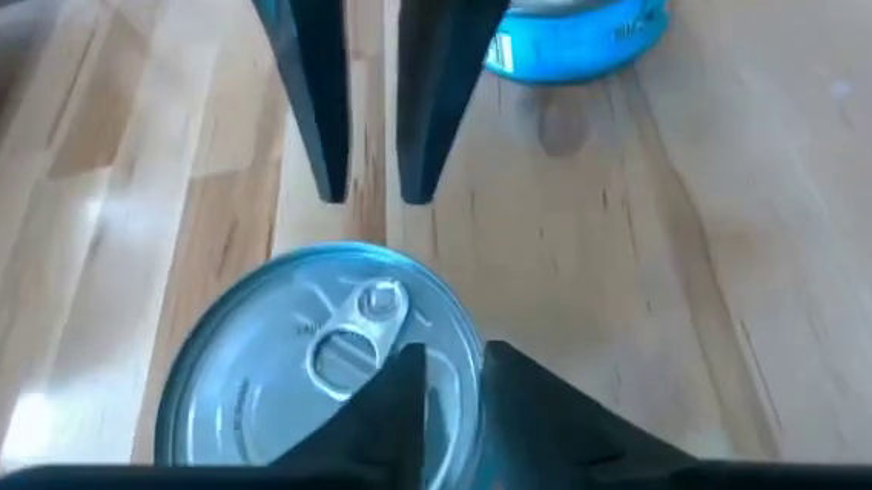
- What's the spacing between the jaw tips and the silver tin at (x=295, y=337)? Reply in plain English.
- 5.0 centimeters, roughly.
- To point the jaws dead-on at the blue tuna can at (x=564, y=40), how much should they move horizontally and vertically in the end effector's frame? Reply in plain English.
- Shift it 4.1 centimeters right and 7.5 centimeters up.
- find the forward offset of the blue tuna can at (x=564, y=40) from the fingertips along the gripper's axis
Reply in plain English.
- I'd say 9.3 centimeters.
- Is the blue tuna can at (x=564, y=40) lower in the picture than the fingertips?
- No.
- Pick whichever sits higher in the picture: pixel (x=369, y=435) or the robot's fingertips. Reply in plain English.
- In the picture, the robot's fingertips appear higher than pixel (x=369, y=435).
